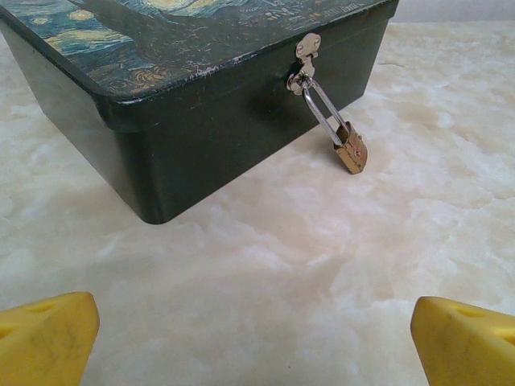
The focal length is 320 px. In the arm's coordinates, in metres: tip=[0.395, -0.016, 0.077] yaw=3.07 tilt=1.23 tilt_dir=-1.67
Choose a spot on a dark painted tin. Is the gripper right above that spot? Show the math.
Dark painted tin: at (202, 121)
Going straight down, the gripper lands at: (244, 373)
Error right in the image ≈ -0.027 m
Error up in the image ≈ 0.101 m
Image right, in the arm's axes = (cos(yaw), sin(yaw)) = (cos(3.07), sin(3.07)) = (-0.997, 0.072)
Image up, in the arm's axes = (-sin(yaw), cos(yaw)) = (-0.072, -0.997)
Move = error right · image right + error up · image up = -0.027 · (-0.997, 0.072) + 0.101 · (-0.072, -0.997) = (0.020, -0.103) m
Target = tip + move = (0.395, -0.016) + (0.020, -0.103) = (0.415, -0.119) m
Distance to move = √(0.020² + (-0.103)²) = 0.105 m
Lined up (within 0.02 m)? 0.105 ≥ 0.02, so no
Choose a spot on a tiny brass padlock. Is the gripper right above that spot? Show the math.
Tiny brass padlock: at (352, 146)
Going straight down, the gripper lands at: (244, 373)
Error right in the image ≈ 0.070 m
Error up in the image ≈ 0.136 m
Image right, in the arm's axes = (cos(yaw), sin(yaw)) = (cos(3.07), sin(3.07)) = (-0.997, 0.072)
Image up, in the arm's axes = (-sin(yaw), cos(yaw)) = (-0.072, -0.997)
Move = error right · image right + error up · image up = 0.070 · (-0.997, 0.072) + 0.136 · (-0.072, -0.997) = (-0.080, -0.131) m
Target = tip + move = (0.395, -0.016) + (-0.080, -0.131) = (0.315, -0.147) m
Distance to move = √((-0.080)² + (-0.131)²) = 0.153 m
Lined up (within 0.02 m)? 0.153 ≥ 0.02, so no
